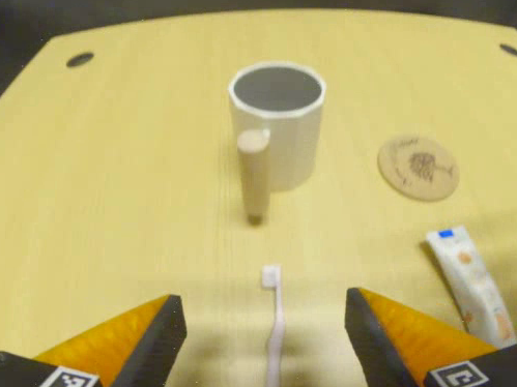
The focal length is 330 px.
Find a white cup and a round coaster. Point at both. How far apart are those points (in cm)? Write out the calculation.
White cup: at (279, 89), depth: about 31.6 cm
Round coaster: at (417, 165), depth: about 32.9 cm
Offset across the image: about 17.5 cm
Depth offset = 32.9 - 31.6 = 1.3 cm
Straight-line distance = sqrt(offset across the image^2 + depth offset^2) = sqrt(17.5^2 + 1.3^2) = 17.5 cm
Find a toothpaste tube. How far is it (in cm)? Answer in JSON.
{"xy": [482, 306], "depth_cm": 18.8}
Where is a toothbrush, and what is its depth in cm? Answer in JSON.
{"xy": [269, 268], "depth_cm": 25.9}
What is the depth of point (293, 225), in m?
0.290
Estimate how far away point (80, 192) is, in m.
0.328
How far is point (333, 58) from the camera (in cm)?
50.3
